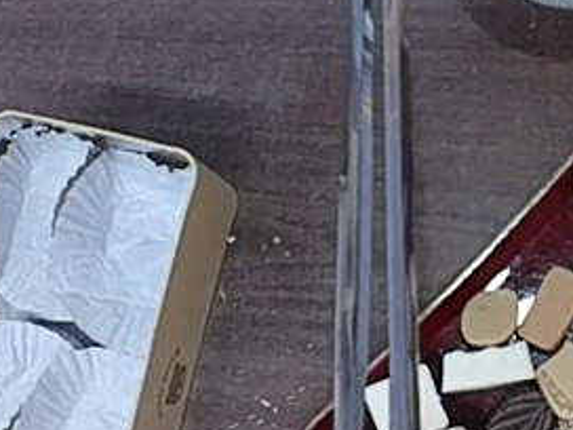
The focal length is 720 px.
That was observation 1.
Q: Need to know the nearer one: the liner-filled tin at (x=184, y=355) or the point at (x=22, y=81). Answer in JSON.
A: {"result": "liner-filled tin at (x=184, y=355)"}
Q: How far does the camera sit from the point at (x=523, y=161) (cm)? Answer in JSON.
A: {"result_cm": 30.0}
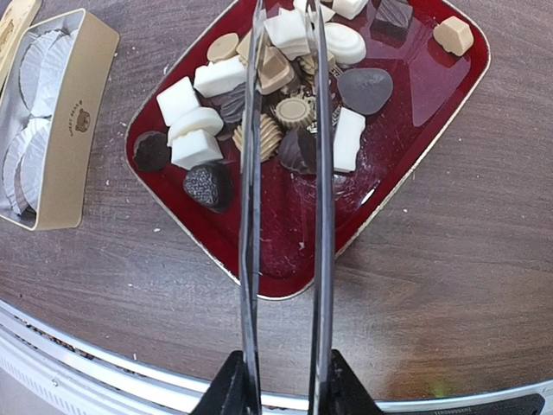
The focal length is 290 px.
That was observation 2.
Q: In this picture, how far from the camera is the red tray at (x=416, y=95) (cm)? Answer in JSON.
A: {"result_cm": 17.1}
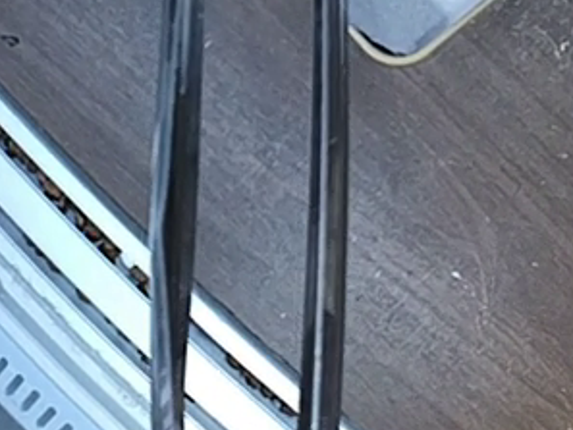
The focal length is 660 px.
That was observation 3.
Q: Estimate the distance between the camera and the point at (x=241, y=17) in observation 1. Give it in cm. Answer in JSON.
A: {"result_cm": 35.3}
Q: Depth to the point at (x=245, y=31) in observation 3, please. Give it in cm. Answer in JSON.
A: {"result_cm": 22.4}
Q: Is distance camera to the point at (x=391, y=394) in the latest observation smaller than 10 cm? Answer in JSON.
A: {"result": false}
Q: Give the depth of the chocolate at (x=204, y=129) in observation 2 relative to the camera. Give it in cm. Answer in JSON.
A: {"result_cm": 18.0}
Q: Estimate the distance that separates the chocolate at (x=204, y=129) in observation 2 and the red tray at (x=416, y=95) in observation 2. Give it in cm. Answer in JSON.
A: {"result_cm": 14.1}
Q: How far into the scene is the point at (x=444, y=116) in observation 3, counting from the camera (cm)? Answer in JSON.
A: {"result_cm": 21.5}
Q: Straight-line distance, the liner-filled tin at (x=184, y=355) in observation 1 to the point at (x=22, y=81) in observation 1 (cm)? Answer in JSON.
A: {"result_cm": 18.7}
